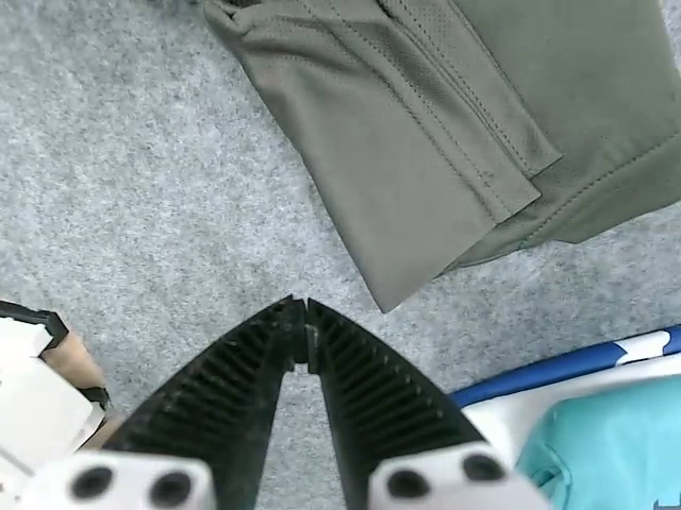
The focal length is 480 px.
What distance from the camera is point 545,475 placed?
19.4 cm

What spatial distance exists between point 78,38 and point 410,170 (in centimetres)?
13.6

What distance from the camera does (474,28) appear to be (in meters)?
0.174

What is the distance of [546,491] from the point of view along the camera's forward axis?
0.193 metres

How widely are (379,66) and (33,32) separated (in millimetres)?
131

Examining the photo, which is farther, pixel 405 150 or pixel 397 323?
pixel 397 323

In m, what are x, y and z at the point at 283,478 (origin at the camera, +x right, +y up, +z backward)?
(-0.031, -0.140, -0.296)

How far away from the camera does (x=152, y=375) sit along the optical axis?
25.9 cm

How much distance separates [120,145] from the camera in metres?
0.201

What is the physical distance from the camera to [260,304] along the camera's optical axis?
0.771 feet

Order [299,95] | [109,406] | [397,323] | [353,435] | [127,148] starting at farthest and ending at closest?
[109,406] → [397,323] → [127,148] → [299,95] → [353,435]

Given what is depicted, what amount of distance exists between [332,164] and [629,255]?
139 mm

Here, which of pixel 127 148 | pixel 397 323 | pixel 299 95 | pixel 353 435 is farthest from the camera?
pixel 397 323

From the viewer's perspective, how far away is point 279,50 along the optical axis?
166 millimetres

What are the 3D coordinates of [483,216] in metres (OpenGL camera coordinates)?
(0.060, 0.013, -0.195)

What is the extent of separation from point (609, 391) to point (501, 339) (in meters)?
0.052

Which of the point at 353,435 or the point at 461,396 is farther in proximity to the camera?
the point at 461,396

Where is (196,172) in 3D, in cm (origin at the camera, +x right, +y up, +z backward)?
(-5.9, 3.2, -20.5)

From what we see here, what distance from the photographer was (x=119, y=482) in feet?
0.235

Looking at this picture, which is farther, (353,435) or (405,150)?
(405,150)

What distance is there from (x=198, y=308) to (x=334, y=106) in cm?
12.1

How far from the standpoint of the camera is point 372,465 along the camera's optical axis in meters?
0.082
